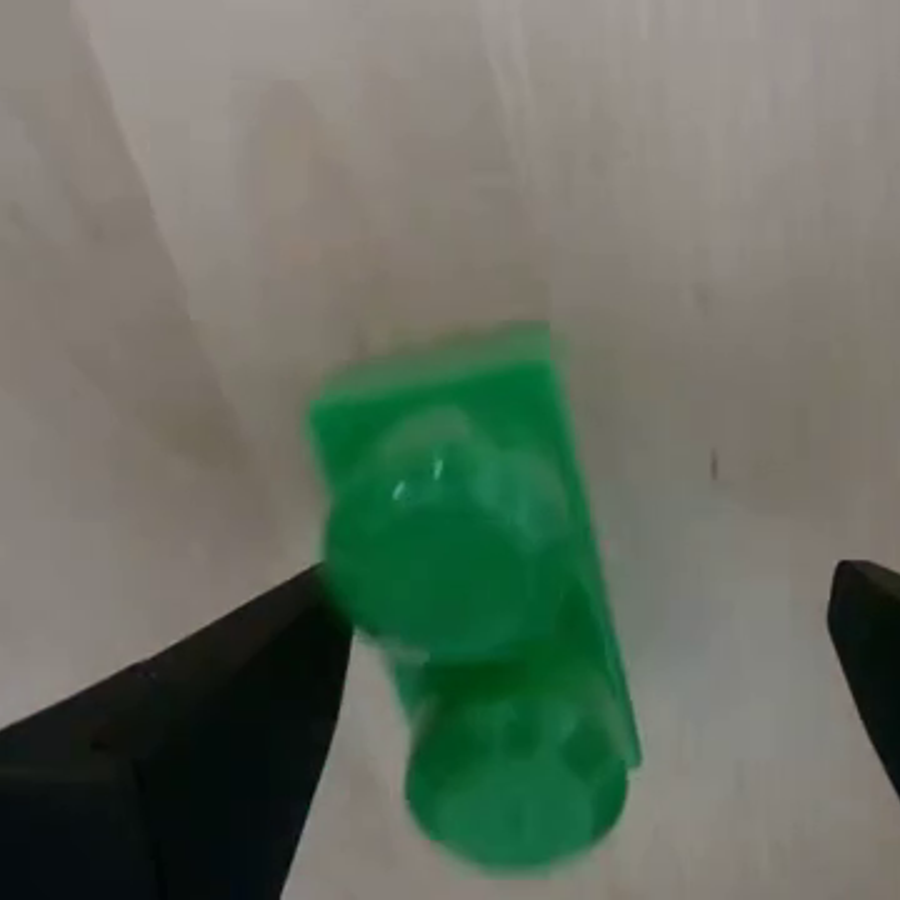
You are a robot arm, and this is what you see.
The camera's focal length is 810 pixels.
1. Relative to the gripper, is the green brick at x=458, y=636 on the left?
yes
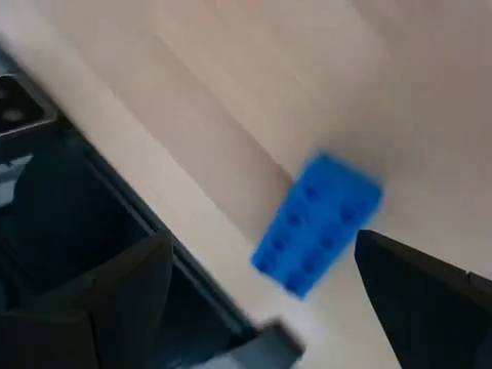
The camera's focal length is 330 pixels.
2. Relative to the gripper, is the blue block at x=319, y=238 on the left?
no
